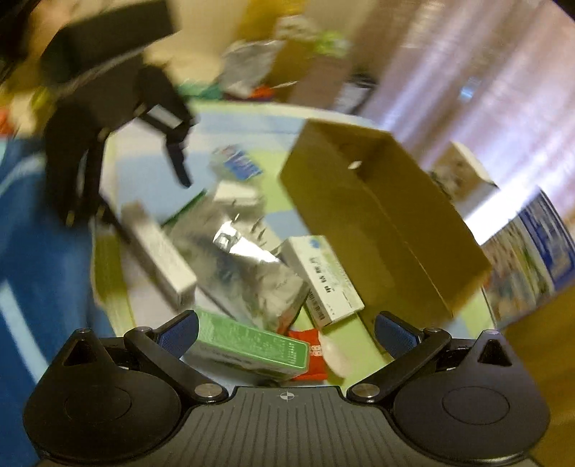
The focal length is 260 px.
Is the open cardboard box at 381,215 more remote from the camera than the green carton at 251,344? (Y/N)
Y
The spot at 420,364 or the long white carton at 157,255, which one's closer? Tell me briefly.
the spot at 420,364
Guess how far the silver foil bag at 251,273 is from the lens. Tell me briefly.
About 26.1 centimetres from the camera.
Please compare the spot at 305,286 and the small white box at 460,172 and say which is nearer to the camera. Tell me briefly.
The spot at 305,286 sits closer.
Camera-to-spot at 207,305 range? Tell me briefly.
Around 27.6 centimetres.
The white medicine box at 327,280 — depth? Tell me briefly.
Maybe 32.4 centimetres.
Tell me how far into the scene the spot at 403,194 sits, measured from the camera. Tell me briefly.
Roughly 48.4 centimetres.
